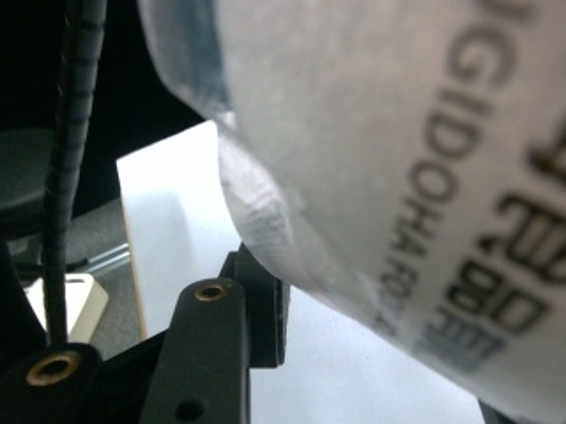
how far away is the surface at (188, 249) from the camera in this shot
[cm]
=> 27.3 centimeters
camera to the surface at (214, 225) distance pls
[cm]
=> 28.1 centimeters
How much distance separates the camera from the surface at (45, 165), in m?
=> 0.225 meters
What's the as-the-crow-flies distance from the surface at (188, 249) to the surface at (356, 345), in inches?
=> 5.3 inches
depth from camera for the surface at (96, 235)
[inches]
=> 51.4 inches
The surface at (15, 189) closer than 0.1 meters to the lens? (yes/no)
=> no
